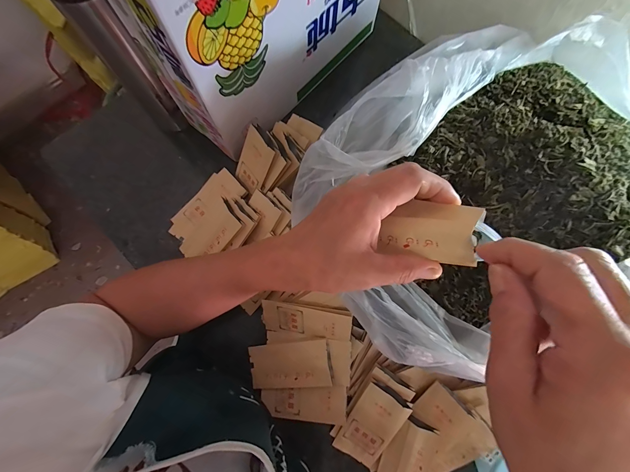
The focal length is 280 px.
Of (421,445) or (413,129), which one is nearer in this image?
(413,129)

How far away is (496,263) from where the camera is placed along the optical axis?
0.152 m

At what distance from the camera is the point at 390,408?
0.308 m

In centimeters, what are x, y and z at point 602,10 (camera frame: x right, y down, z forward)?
(32.2, -25.2, 31.2)

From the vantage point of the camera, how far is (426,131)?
0.819ft

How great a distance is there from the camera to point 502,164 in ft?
0.804

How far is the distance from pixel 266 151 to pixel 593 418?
33.7 centimetres

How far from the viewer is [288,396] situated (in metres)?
0.350

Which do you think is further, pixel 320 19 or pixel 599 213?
pixel 320 19

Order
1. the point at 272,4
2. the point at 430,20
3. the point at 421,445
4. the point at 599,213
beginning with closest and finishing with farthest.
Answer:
the point at 599,213 < the point at 272,4 < the point at 421,445 < the point at 430,20

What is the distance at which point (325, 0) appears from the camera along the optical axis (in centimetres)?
34.4

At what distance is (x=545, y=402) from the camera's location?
0.386 feet

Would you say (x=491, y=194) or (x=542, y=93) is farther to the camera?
(x=542, y=93)

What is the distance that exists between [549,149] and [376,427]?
33.1 centimetres

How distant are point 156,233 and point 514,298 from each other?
430mm

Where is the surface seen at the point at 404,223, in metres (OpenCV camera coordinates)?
(0.068, -0.009, 0.210)

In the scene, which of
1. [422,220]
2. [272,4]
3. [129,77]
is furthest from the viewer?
[129,77]

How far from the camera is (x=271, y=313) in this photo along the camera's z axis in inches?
13.81

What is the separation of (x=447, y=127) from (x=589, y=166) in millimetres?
114

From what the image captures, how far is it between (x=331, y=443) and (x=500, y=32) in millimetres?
518

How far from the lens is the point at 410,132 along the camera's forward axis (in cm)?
25.1

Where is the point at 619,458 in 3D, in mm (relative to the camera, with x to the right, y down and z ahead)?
(113, 83, 104)

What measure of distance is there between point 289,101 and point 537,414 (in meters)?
0.448
